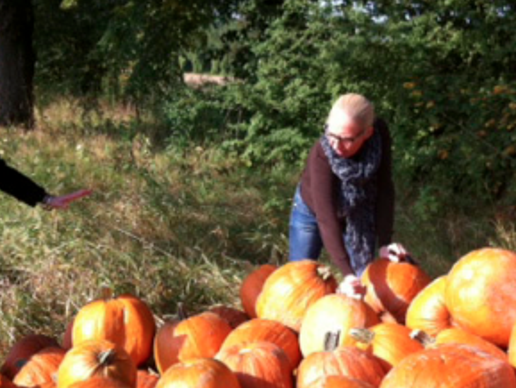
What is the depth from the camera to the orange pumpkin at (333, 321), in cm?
249.6
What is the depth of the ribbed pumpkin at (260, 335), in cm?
260.0
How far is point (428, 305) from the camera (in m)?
2.559
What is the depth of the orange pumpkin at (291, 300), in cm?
290.0
